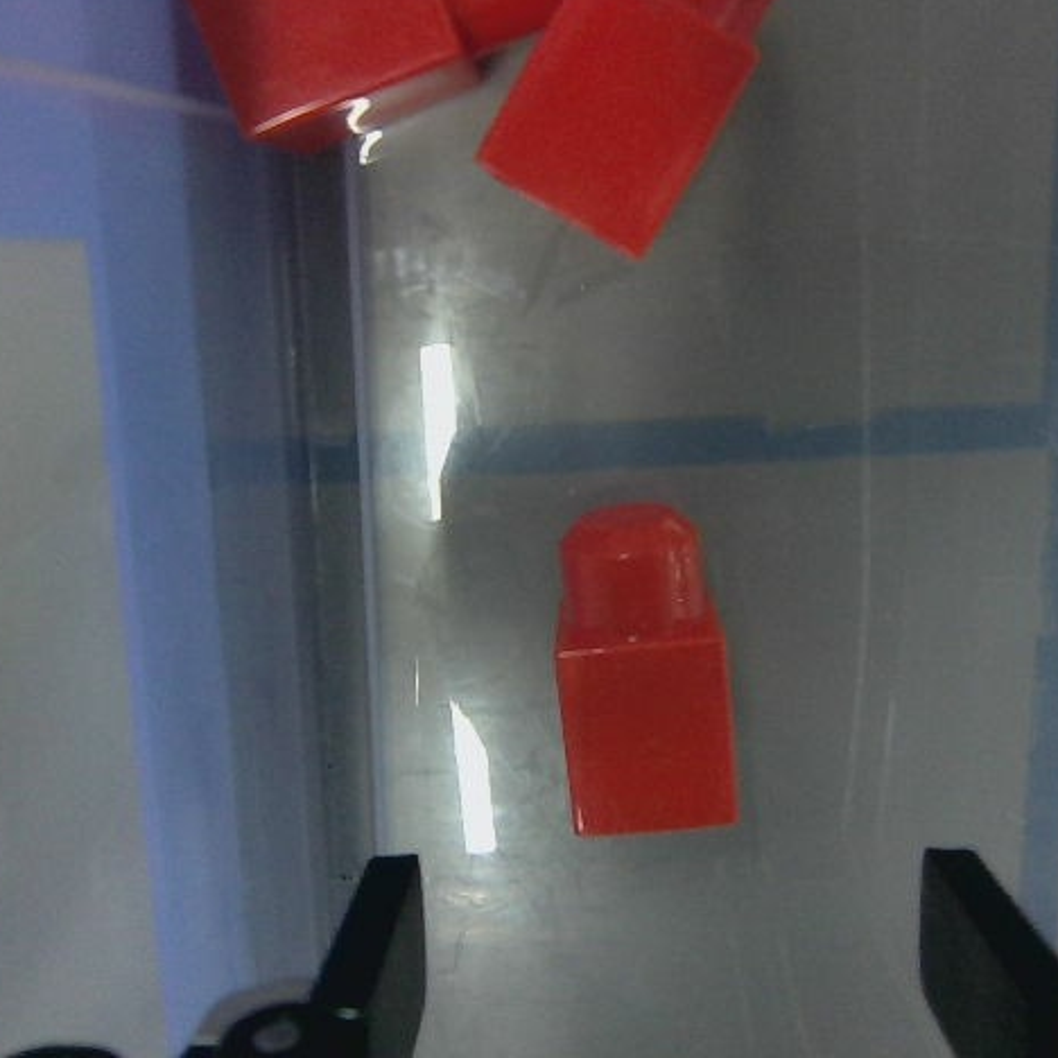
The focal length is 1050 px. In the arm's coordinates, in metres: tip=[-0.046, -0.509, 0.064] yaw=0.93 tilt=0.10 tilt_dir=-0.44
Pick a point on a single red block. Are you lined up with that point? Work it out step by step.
Single red block: pixel (647, 677)
Spot straight below the gripper: (651, 792)
Error right in the image ≈ 0.000 m
Error up in the image ≈ 0.022 m
Image right, in the arm's axes = (cos(yaw), sin(yaw)) = (cos(0.93), sin(0.93)) = (0.598, 0.802)
Image up, in the arm's axes = (-sin(yaw), cos(yaw)) = (-0.802, 0.598)
Move = error right · image right + error up · image up = 0.000 · (0.598, 0.802) + 0.022 · (-0.802, 0.598) = (-0.018, 0.013) m
Goal = tip + move = (-0.046, -0.509) + (-0.018, 0.013) = (-0.064, -0.496) m
Distance to move = √((-0.018)² + 0.013²) = 0.022 m
Lined up (within 0.02 m)? 0.022 ≥ 0.02, so no
